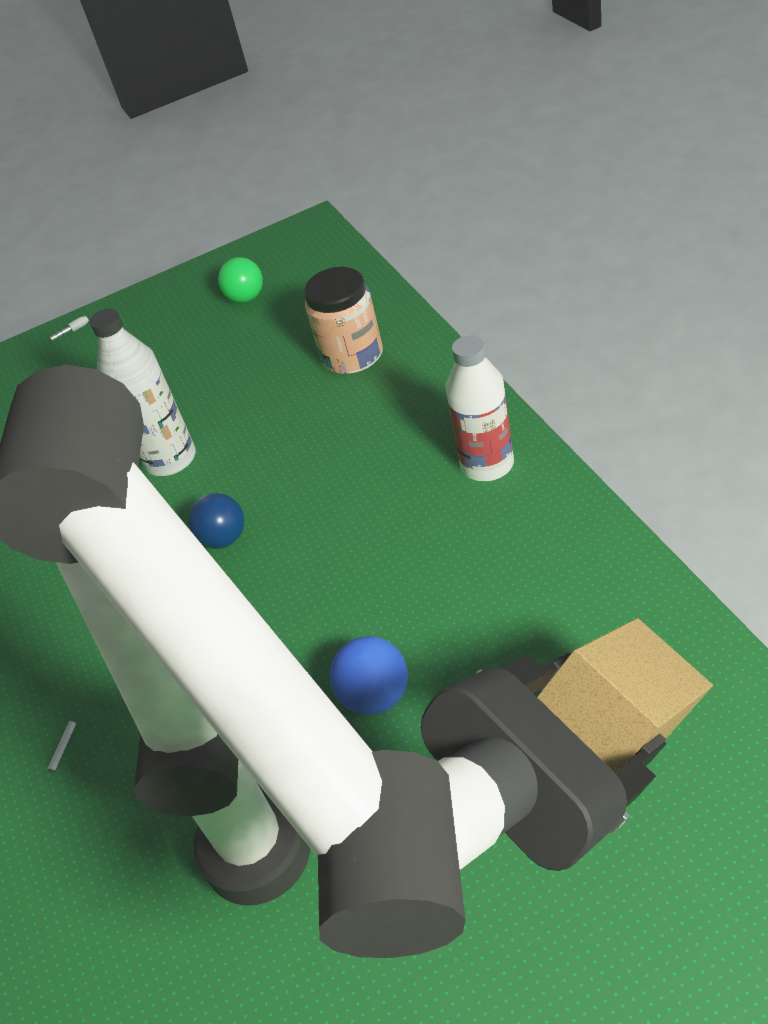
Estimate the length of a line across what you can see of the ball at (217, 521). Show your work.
Physical size: about 5.5 cm
Edges: (199, 499), (234, 541)
Apparent size = sqrt((234 - 199)^2 + (541 - 499)^2) = 55 px
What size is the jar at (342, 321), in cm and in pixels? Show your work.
Physical size: about 12.0 cm
Edges: (329, 268), (355, 372)
Apparent size = sqrt((355 - 329)^2 + (372 - 268)^2) = 107 px
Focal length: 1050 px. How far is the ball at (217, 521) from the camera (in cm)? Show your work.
Depth = focal length * physical size / apparent size = 1050 * 5.5 / 55 = 105.0 cm
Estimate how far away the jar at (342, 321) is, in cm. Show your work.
Depth = focal length * physical size / apparent size = 1050 * 12.0 / 107 = 117.8 cm
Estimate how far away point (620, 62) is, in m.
2.960
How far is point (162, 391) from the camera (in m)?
1.110
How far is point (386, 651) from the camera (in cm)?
88.5
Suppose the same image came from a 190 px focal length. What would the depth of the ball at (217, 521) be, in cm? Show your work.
Depth = focal length * physical size / apparent size = 190 * 5.5 / 55 = 19.0 cm
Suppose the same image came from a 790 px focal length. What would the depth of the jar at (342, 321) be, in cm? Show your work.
Depth = focal length * physical size / apparent size = 790 * 12.0 / 107 = 88.6 cm
